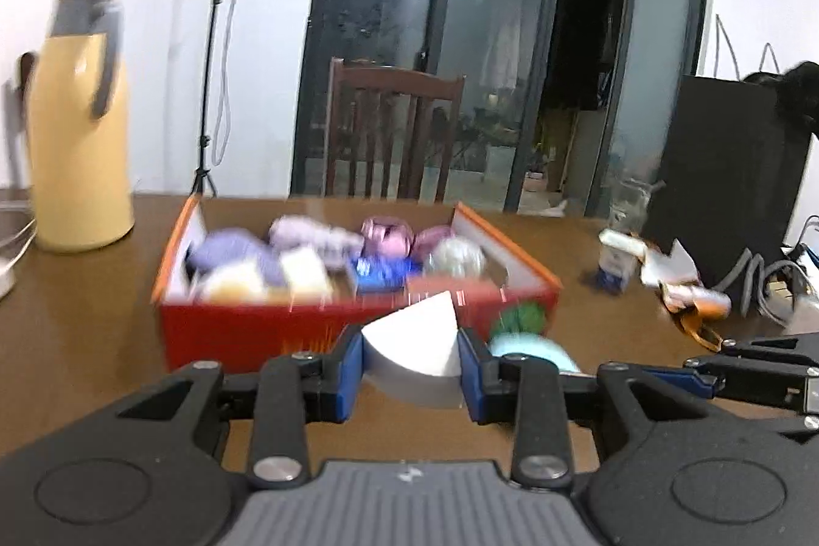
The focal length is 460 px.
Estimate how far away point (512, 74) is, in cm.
220.6
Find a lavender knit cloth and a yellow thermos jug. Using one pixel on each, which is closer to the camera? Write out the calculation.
Lavender knit cloth: at (338, 245), depth ≈ 48.4 cm
Yellow thermos jug: at (78, 86), depth ≈ 37.3 cm
Comparison: 37.3 < 48.4
Answer: yellow thermos jug
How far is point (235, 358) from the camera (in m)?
0.30
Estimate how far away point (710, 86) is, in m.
0.61
